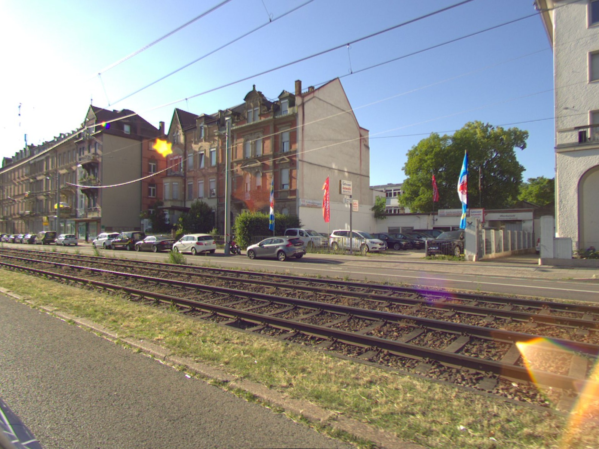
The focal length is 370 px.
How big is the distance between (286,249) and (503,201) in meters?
55.5

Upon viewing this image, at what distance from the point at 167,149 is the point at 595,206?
46952 millimetres

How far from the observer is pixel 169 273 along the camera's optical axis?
13358 mm

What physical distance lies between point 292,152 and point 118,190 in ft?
97.3

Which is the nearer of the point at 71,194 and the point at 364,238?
the point at 364,238

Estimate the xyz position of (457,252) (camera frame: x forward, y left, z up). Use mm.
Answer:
(21958, -9235, -1577)

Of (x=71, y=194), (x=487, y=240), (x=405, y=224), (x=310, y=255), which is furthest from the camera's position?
(x=71, y=194)

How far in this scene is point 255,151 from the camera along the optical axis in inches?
1572

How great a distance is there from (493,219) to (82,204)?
54898 millimetres

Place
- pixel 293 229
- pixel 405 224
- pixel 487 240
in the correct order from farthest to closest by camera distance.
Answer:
pixel 405 224
pixel 293 229
pixel 487 240

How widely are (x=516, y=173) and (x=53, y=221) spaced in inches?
2929

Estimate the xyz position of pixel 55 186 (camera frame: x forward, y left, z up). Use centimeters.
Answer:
(6238, 4104, 622)

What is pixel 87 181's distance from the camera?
5110 centimetres

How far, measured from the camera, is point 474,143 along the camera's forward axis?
53340mm

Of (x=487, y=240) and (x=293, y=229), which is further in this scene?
(x=293, y=229)

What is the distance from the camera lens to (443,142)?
5585 cm

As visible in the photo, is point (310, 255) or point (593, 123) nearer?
point (593, 123)

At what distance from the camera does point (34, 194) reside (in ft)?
231

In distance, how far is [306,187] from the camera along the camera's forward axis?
1460 inches

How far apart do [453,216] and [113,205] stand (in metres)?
44.6

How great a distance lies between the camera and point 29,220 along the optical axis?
2755 inches

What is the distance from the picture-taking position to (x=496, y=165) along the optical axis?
2464 inches

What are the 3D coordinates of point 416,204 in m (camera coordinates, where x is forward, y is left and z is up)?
(56.61, -17.61, 2.97)
